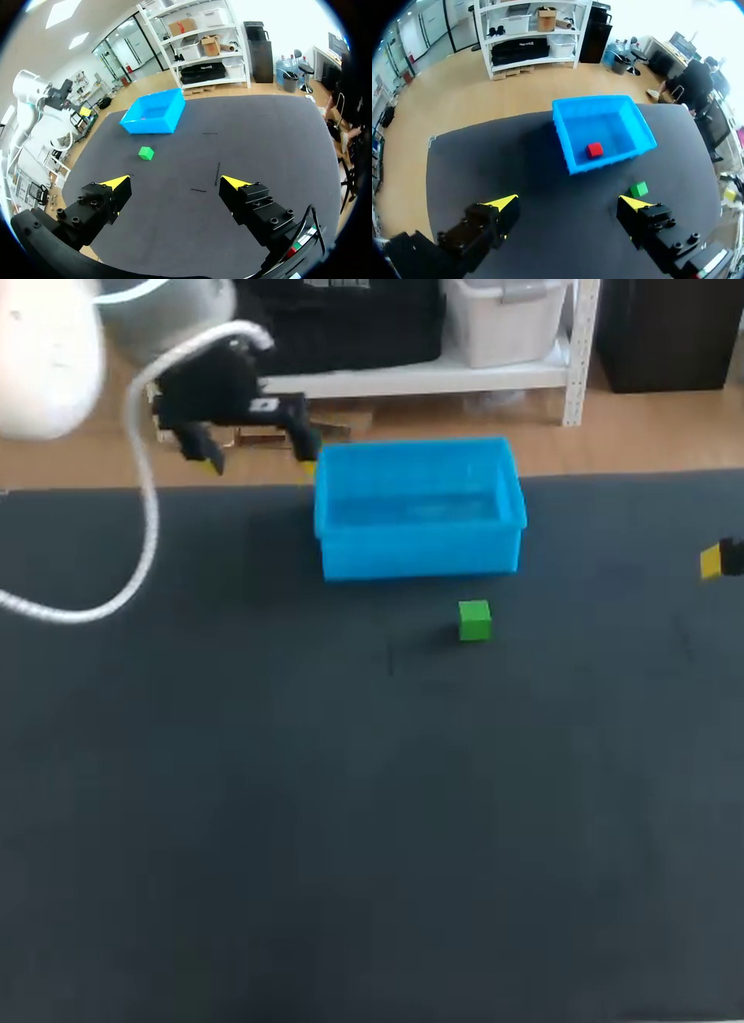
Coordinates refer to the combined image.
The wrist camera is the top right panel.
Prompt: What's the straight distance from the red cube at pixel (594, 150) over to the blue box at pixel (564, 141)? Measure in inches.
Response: The distance is about 3.2 inches.

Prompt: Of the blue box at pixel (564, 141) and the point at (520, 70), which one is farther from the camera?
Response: the point at (520, 70)

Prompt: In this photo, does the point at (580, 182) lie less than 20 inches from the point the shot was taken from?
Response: yes

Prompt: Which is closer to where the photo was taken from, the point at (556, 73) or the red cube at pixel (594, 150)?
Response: The red cube at pixel (594, 150) sits closer.

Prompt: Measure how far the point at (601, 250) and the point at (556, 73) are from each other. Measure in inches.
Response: roughly 67.9 inches

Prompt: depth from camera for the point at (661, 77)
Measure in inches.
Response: I'd say 79.4 inches.

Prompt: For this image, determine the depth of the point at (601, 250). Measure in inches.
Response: Estimated at 8.6 inches.

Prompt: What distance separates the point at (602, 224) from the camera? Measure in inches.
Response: Close to 9.8 inches.

